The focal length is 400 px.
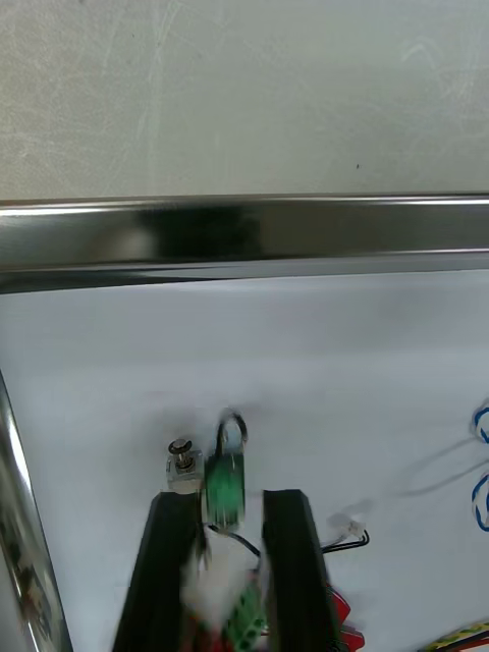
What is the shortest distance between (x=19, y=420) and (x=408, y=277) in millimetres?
118

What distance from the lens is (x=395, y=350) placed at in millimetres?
121

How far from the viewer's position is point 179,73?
0.091 m

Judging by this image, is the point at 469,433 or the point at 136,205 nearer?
the point at 136,205

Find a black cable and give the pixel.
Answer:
(243, 432)

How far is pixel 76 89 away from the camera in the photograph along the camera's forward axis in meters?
0.089

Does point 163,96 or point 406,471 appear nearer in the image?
point 163,96

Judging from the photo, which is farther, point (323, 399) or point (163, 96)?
point (323, 399)

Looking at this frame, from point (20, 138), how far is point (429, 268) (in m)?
0.109

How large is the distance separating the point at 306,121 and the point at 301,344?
0.059 m

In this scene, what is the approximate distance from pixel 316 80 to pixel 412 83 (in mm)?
24

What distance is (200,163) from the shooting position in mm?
98

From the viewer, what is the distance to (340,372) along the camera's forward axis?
0.121 metres

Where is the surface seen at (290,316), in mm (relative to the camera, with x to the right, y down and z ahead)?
(16, 0, 113)

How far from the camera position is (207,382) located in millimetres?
117

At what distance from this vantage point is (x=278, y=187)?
0.335 feet

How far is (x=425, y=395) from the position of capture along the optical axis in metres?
0.128

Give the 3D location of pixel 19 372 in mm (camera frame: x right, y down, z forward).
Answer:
(-59, 15, 109)
